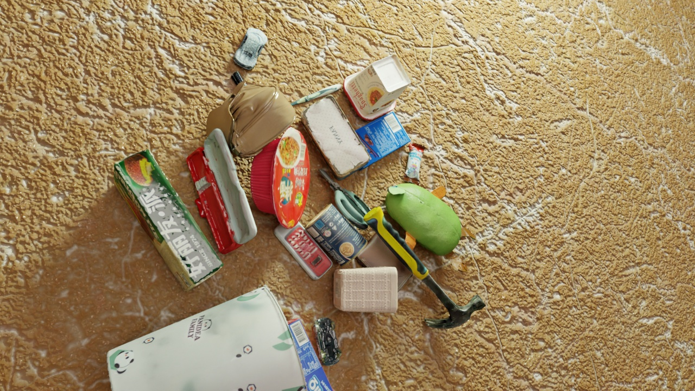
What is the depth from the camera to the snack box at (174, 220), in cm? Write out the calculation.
Opposite edges: (125, 157), (206, 280)
Actual size across the line of sight ≈ 25.3 cm
Size in the image = √((206 − 125)² + (280 − 157)²) = 147 px
Focal length ≈ 500 px
Depth = focal length × actual size / size in the image = 500 × 25.3 / 147 = 86.1 cm
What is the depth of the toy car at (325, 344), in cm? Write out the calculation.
Opposite edges: (323, 317), (332, 365)
Actual size across the line of sight ≈ 9.4 cm
Size in the image = √((332 − 323)² + (365 − 317)²) = 49 px
Depth = focal length × actual size / size in the image = 500 × 9.4 / 49 = 95.9 cm
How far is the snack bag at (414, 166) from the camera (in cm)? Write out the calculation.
Opposite edges: (416, 143), (411, 182)
Actual size across the line of sight ≈ 9.3 cm
Size in the image = √((416 − 411)² + (182 − 143)²) = 39 px
Depth = focal length × actual size / size in the image = 500 × 9.3 / 39 = 119.2 cm
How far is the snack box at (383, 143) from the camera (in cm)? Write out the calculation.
Opposite edges: (359, 168), (410, 139)
Actual size across the line of sight ≈ 13.7 cm
Size in the image = √((410 − 359)² + (168 − 139)²) = 59 px
Depth = focal length × actual size / size in the image = 500 × 13.7 / 59 = 116.1 cm
